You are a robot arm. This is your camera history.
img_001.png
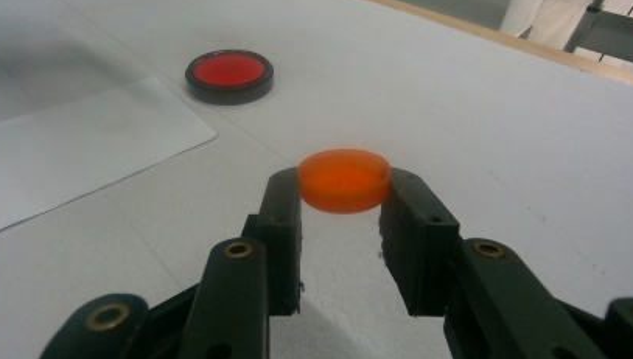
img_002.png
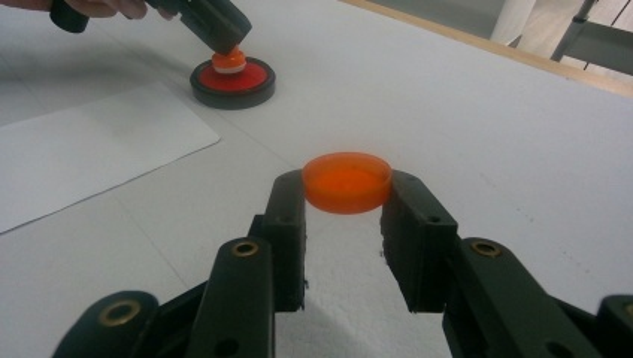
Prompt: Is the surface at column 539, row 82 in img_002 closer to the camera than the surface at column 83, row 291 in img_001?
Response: no

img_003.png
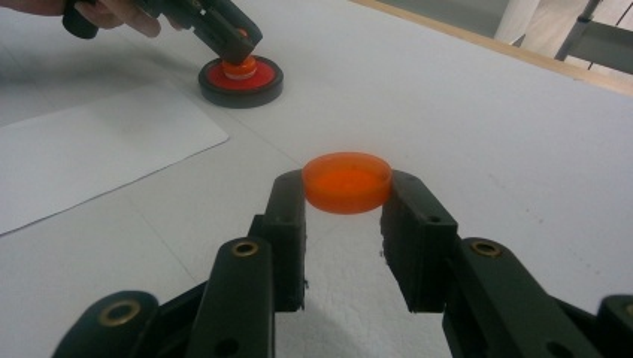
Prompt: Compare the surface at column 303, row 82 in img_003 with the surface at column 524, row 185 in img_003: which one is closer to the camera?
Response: the surface at column 524, row 185 in img_003

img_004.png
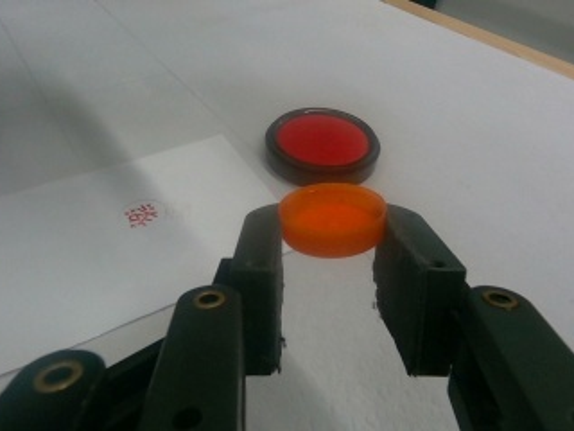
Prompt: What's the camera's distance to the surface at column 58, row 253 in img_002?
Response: 15.6 centimeters

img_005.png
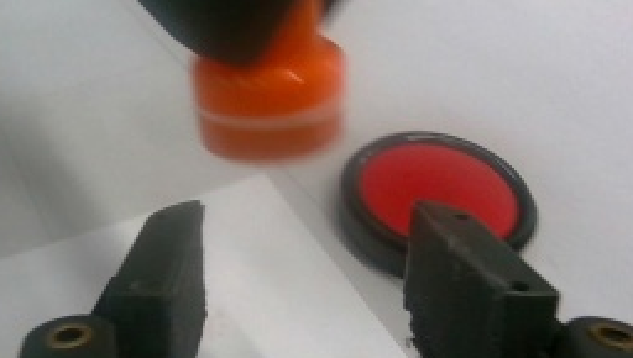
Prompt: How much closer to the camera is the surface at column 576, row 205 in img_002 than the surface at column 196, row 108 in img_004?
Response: 7.4 centimeters

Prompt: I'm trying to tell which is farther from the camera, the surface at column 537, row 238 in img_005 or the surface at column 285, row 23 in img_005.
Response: the surface at column 537, row 238 in img_005

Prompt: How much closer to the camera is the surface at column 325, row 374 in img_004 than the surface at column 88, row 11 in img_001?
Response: 22.2 centimeters

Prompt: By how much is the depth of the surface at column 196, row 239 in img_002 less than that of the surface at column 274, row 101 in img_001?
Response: 9.2 centimeters

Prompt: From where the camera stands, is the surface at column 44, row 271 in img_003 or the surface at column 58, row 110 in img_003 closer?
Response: the surface at column 44, row 271 in img_003

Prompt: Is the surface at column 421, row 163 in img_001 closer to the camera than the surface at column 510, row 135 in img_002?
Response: yes

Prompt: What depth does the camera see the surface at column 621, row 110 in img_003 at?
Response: 28.6 centimeters

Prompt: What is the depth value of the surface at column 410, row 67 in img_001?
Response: 31.1 centimeters

